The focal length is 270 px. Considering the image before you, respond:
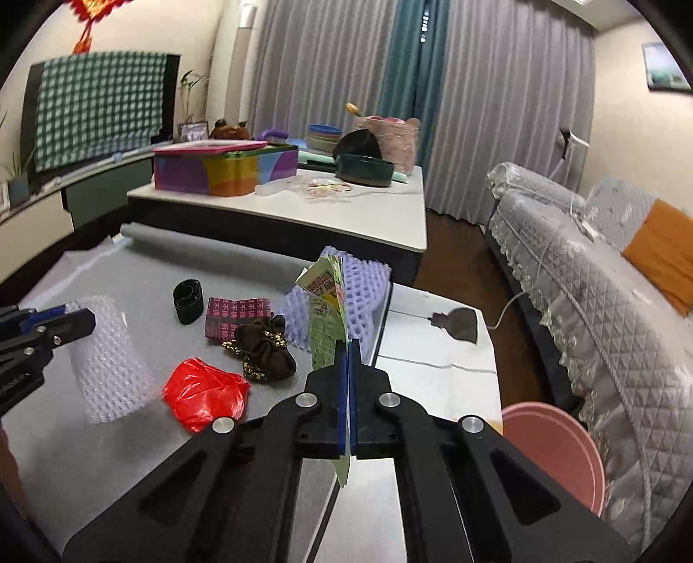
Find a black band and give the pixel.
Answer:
[189,301]

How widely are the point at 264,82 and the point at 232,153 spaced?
2161 mm

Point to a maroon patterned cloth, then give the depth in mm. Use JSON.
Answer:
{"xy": [232, 314], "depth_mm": 278}

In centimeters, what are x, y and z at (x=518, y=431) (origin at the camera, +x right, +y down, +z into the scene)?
(25.5, 21.8, 28.7)

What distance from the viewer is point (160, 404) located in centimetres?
18.6

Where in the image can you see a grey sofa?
(607, 295)

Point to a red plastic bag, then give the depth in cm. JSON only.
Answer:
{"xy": [204, 390], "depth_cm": 18.5}

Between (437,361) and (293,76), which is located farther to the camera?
(293,76)

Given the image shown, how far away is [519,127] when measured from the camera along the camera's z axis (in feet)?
4.878

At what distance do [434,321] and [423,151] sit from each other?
74.85 inches

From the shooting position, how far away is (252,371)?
23.4cm

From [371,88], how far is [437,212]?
114.4 cm

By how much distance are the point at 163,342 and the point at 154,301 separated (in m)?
0.088

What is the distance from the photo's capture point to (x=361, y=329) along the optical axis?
27.0 cm

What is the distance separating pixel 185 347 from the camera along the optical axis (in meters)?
0.251

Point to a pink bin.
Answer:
[555,451]

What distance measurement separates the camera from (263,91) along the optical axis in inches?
70.92

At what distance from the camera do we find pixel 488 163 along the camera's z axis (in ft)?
5.624

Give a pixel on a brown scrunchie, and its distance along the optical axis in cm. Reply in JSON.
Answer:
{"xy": [262, 347], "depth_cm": 23.0}

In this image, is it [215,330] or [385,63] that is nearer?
[215,330]

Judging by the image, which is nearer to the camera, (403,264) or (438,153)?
(403,264)

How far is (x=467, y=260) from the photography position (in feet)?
4.382

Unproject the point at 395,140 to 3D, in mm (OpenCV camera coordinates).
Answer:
(154, -454, 741)
